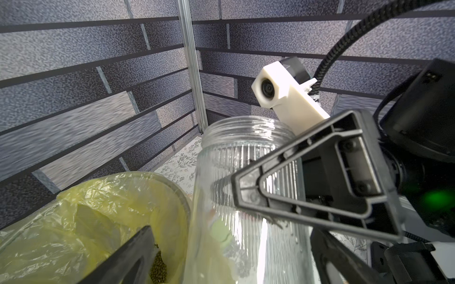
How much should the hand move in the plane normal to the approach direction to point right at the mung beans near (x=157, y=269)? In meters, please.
left by 0.136 / down by 0.249
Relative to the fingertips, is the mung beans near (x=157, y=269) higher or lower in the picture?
lower
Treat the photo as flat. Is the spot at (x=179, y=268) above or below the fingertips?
below
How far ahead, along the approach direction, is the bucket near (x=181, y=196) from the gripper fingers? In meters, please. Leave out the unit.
0.108
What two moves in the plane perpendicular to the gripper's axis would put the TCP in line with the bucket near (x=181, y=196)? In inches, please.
left by 2.7 / down by 3.2
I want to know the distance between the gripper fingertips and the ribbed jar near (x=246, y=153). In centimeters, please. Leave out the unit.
4.6
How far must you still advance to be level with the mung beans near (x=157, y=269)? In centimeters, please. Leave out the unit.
10.4
